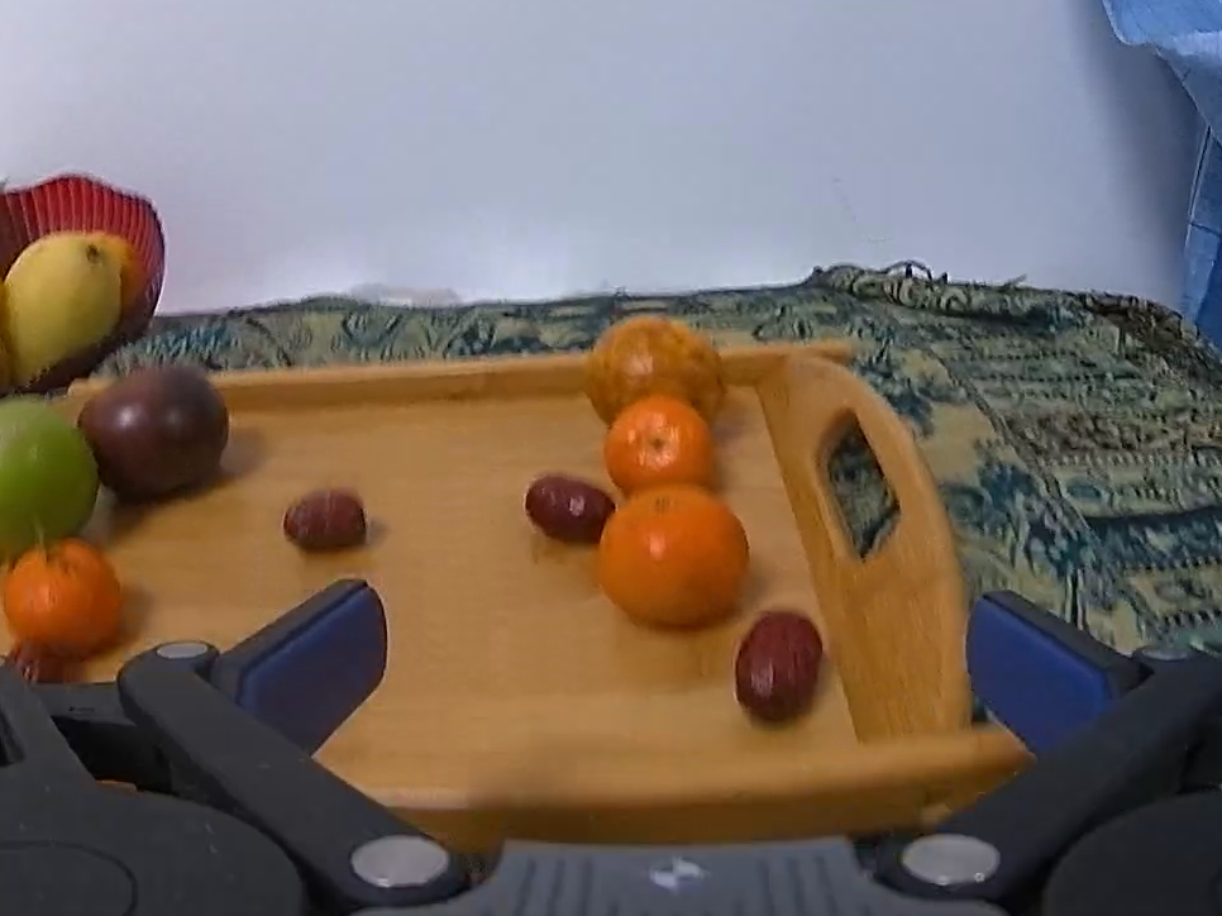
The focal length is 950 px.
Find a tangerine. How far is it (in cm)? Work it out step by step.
Location: (673, 548)
Edges: (597, 557), (748, 557)
Span in the image = 748 − 597 = 151 px
True span ≈ 4.1 cm
Depth = focal length × true span ÷ span in the image = 950 × 4.1 ÷ 151 = 25.8 cm
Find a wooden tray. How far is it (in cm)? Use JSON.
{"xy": [525, 707], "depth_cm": 22.9}
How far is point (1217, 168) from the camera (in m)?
0.610
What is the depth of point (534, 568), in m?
0.288
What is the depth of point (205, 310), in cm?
70.3
